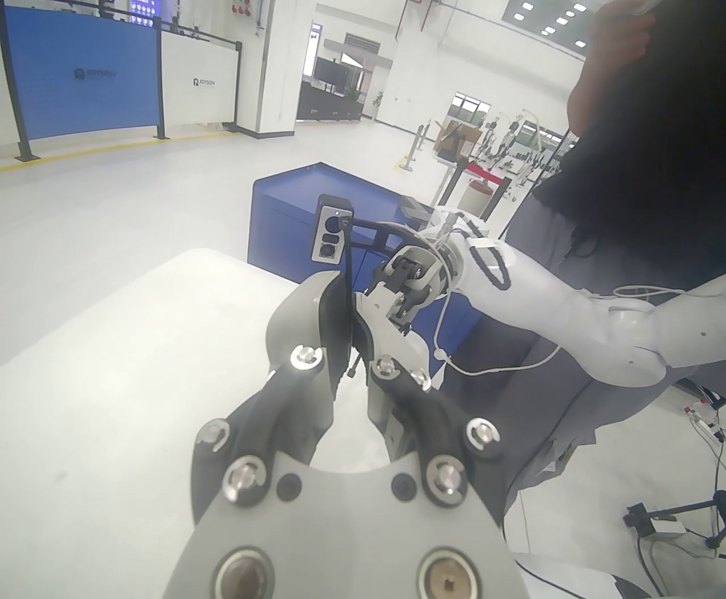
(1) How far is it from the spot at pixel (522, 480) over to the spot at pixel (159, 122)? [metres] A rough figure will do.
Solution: 4.24 metres
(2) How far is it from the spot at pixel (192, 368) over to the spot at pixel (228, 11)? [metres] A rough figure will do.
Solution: 4.93 metres
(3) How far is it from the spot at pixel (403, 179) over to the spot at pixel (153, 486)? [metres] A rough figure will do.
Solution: 4.51 metres
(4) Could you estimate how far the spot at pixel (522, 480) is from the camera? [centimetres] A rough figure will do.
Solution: 64 centimetres
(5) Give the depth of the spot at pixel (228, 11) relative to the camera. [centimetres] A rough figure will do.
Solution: 321 centimetres
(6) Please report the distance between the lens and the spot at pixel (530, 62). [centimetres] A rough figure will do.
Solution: 473 centimetres
